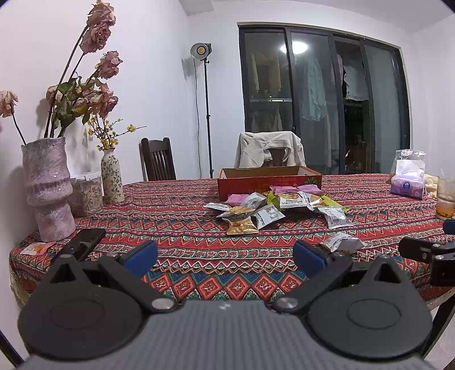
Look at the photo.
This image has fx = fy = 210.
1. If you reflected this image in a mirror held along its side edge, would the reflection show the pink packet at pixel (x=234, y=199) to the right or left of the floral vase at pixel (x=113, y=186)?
Left.
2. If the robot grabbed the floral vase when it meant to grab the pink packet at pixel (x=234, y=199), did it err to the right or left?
Left.
